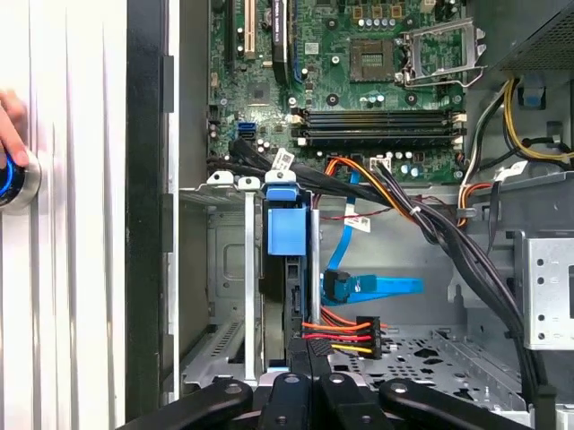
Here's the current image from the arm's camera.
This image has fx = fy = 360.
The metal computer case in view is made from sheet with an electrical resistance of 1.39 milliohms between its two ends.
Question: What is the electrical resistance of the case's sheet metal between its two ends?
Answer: 1.39 milliohms

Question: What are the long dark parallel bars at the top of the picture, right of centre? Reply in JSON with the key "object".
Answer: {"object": "memory slots"}

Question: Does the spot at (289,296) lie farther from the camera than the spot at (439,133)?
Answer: No.

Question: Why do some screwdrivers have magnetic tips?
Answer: A magnetic tip holds steel screws in place so they are less likely to fall off.

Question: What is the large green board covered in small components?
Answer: It is a computer motherboard.

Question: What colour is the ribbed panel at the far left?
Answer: White or silver

